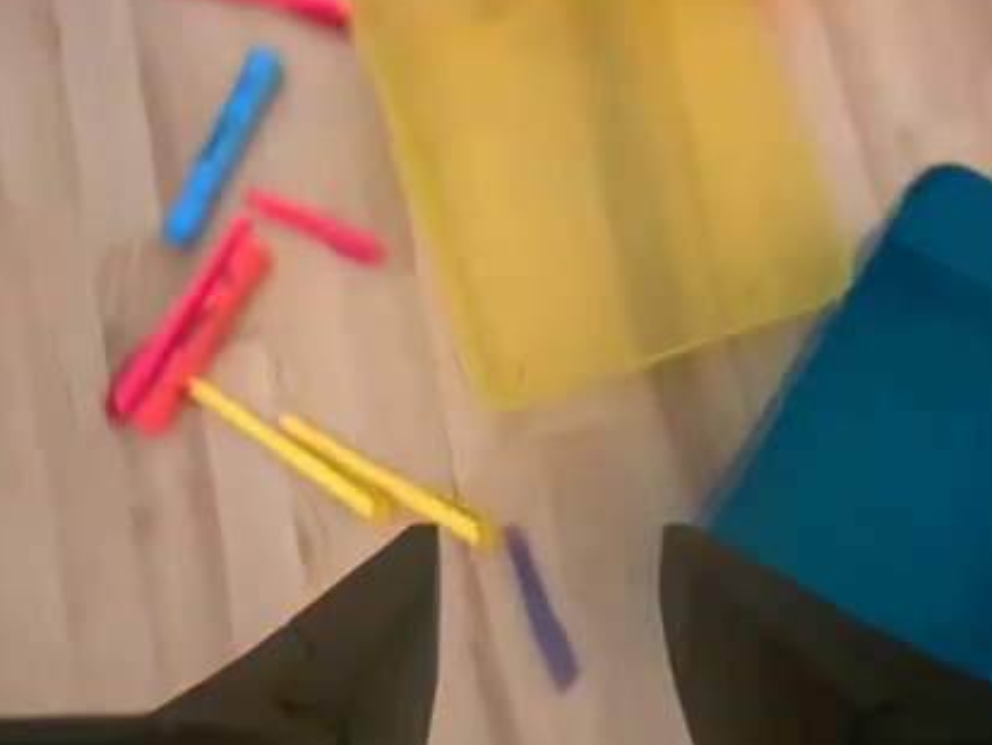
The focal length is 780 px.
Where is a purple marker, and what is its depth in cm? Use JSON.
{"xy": [539, 606], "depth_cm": 41.5}
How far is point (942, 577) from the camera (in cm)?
40.3
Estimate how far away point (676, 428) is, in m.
0.420
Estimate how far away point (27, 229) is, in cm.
45.6
